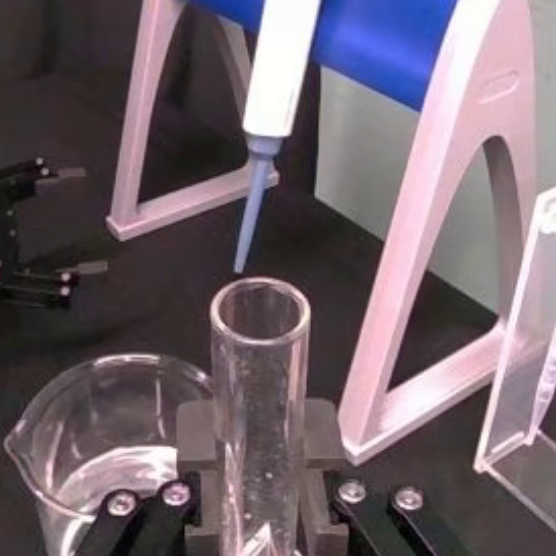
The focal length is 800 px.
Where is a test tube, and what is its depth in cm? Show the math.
Location: (258, 313)
Opposite edges: (216, 433), (303, 433)
Size in pixels = 303 - 216 = 87 px
Real size ≈ 1.5 cm
Depth = focal length · real size / size in pixels = 800 · 1.5 / 87 = 13.8 cm
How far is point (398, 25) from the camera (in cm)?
41.6
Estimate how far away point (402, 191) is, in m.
0.411
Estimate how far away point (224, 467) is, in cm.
14.2
